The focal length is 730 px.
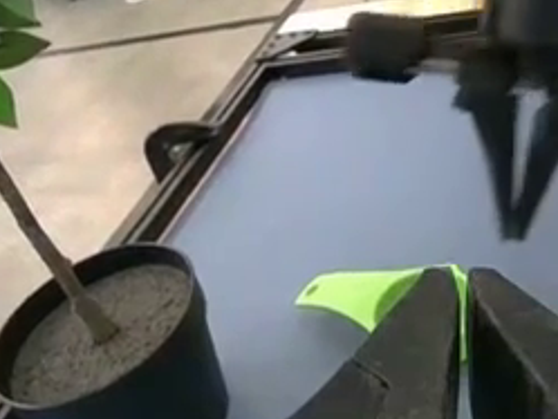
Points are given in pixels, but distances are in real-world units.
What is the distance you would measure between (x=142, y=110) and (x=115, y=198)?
74.9 cm

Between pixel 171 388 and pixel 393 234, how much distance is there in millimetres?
224

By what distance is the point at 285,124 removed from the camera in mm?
773

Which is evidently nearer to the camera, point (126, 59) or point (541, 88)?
point (541, 88)

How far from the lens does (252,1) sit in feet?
14.52

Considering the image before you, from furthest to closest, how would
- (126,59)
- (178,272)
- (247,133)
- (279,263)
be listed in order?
(126,59) → (247,133) → (279,263) → (178,272)

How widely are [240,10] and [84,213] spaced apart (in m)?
1.86

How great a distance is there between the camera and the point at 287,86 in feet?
2.76

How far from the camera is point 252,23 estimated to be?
4106 millimetres

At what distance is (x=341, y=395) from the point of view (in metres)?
0.07

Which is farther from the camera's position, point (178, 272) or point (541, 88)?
point (178, 272)

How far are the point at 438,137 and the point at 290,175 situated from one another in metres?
0.14

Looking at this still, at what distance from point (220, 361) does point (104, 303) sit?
0.323 ft

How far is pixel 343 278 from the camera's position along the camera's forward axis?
0.49 meters

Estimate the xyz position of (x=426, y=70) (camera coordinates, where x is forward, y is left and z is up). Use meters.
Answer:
(0.356, -0.075, 0.070)

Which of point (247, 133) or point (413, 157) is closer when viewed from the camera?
point (413, 157)

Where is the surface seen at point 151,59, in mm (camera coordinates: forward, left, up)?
(4193, 697, 846)

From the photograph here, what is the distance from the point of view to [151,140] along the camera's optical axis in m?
0.78

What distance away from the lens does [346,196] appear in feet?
2.06

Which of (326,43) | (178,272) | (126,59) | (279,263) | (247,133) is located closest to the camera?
(178,272)

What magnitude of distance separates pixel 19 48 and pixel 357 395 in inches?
11.77

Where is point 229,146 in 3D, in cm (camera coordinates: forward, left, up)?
(77.5, 4.8, 6.6)

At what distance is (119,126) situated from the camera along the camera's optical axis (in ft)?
11.80
